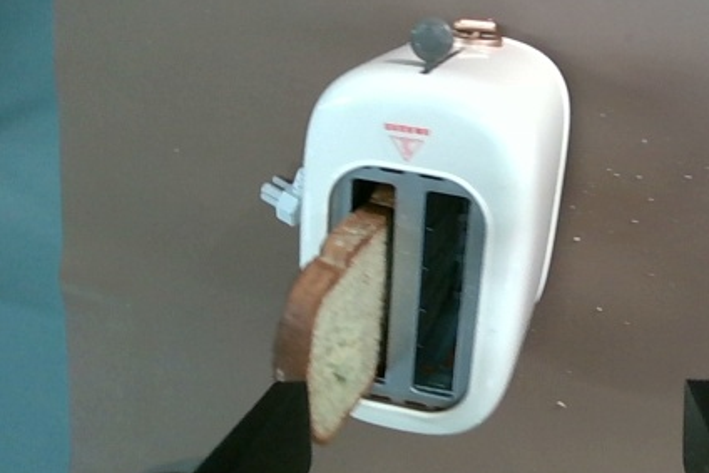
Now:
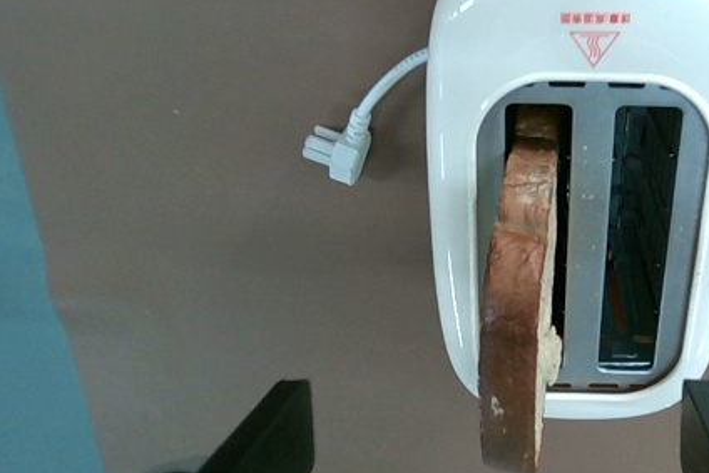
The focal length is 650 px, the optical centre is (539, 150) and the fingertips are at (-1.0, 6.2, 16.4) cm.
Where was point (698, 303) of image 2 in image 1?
[480, 345]
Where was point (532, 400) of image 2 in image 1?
[304, 377]
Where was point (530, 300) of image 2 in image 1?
[312, 307]
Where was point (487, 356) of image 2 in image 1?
[279, 340]
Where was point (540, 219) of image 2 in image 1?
[342, 257]
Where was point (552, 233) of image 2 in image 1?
[369, 273]
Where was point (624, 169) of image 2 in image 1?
[450, 239]
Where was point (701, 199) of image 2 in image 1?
[480, 267]
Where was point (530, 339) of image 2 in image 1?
[307, 333]
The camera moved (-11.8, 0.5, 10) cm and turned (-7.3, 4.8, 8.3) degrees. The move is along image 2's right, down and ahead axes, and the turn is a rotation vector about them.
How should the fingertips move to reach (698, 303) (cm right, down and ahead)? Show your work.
Same point in image 1: (480, 345)
Lens distortion: small
With the camera's turn undone = (480, 345) rotated by (7.3, -4.8, -8.3) degrees = (450, 269)
Shift in x = 450 - 698 = -248 px
Pixels from centre = 450 - 539 = -89 px
Depth = (focal length * move right - pixels from centre * move ahead) / shift = (650 * (-11.8) - (-89) * 10) / (-248) = (-7670 - (-890)) / (-248) = -6780 / (-248) = 27.3 cm
Right of the camera = (x - centre x) * depth / focal length = (698 - 539) * 27.3 / 650 = 6.7 cm
Down from the camera = (y - centre y) * depth / focal length = (303 - 150) * 27.3 / 650 = 6.4 cm
From the fingertips = (right, down, depth) - fingertips = (6.7, 6.4, 27.3) - (-1.0, 6.2, 16.4) = (7.7, 0.2, 10.9) cm
Between the fingers? no
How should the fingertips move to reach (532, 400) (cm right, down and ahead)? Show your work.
Same point in image 1: (304, 377)
Lens distortion: small
With the camera's turn undone = (304, 377) rotated by (7.3, -4.8, -8.3) degrees = (281, 328)
Shift in x = 281 - 532 = -251 px
Pixels from centre = 281 - 539 = -258 px
Depth = (focal length * move right - pixels from centre * move ahead) / shift = (650 * (-11.8) - (-258) * 10) / (-251) = (-7670 - (-2580)) / (-251) = -5090 / (-251) = 20.3 cm
Right of the camera = (x - centre x) * depth / focal length = (532 - 539) * 20.3 / 650 = -0.2 cm
Down from the camera = (y - centre y) * depth / focal length = (400 - 150) * 20.3 / 650 = 7.8 cm
From the fingertips = (right, down, depth) - fingertips = (-0.2, 7.8, 20.3) - (-1.0, 6.2, 16.4) = (0.8, 1.6, 3.9) cm
Between the fingers? no
